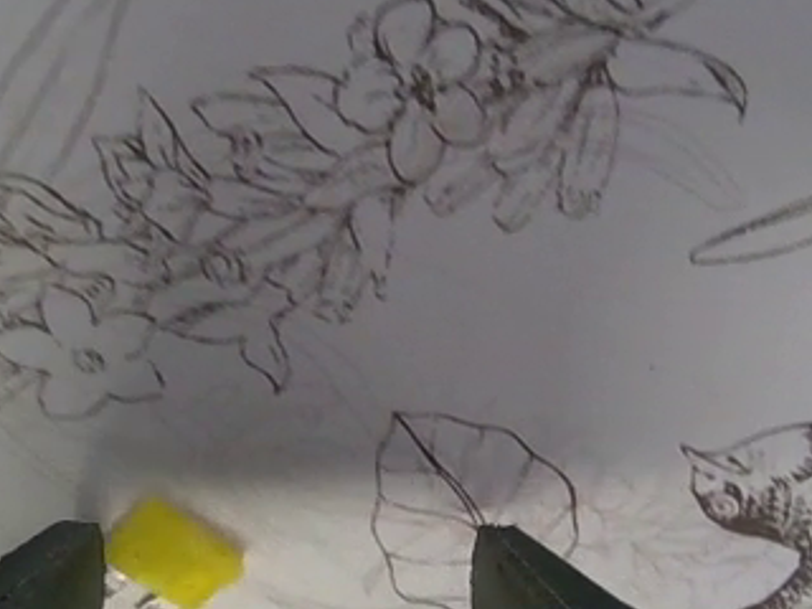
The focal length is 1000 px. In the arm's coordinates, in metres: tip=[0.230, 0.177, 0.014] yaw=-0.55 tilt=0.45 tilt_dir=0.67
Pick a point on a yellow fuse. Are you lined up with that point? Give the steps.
Yellow fuse: pixel (173, 554)
Spot straight below the gripper: (258, 522)
Error right in the image ≈ -0.013 m
Error up in the image ≈ -0.002 m
Image right, in the arm's axes = (cos(yaw), sin(yaw)) = (cos(-0.55), sin(-0.55)) = (0.853, -0.523)
Image up, in the arm's axes = (-sin(yaw), cos(yaw)) = (0.523, 0.853)
Move = error right × image right + error up × image up = -0.013 × (0.853, -0.523) + (-0.002) × (0.523, 0.853) = (-0.012, 0.005) m
Goal = tip + move = (0.230, 0.177) + (-0.012, 0.005) = (0.218, 0.182) m
Distance to move = √((-0.012)² + 0.005²) = 0.013 m
Lined up (within 0.02 m)? 0.013 < 0.02, so yes
